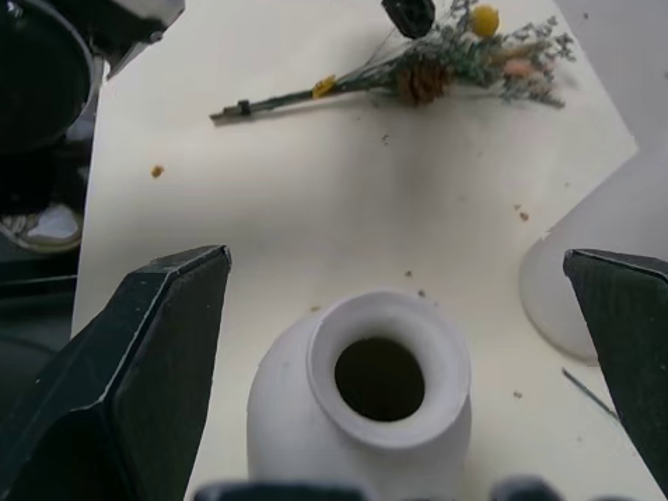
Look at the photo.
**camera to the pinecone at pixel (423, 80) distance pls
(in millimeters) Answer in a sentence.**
In this image, the depth of the pinecone at pixel (423, 80) is roughly 385 millimeters.

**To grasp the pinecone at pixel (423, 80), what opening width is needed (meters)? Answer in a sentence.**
The pinecone at pixel (423, 80) measures 0.037 meters across.

